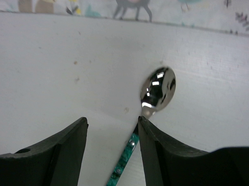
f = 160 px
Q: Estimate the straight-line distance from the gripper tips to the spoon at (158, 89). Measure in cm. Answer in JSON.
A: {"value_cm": 8.3}
